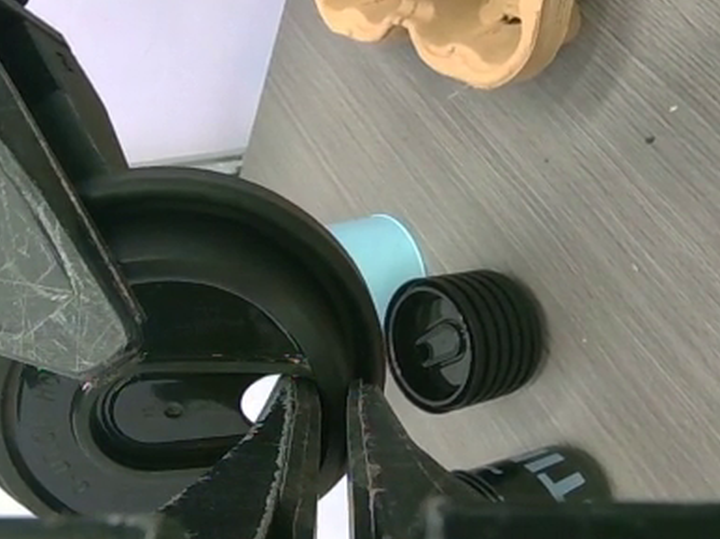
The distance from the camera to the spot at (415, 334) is 50.6 cm.
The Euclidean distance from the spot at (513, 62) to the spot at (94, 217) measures 30.5 cm.
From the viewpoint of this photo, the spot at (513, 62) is 39.1 cm away.
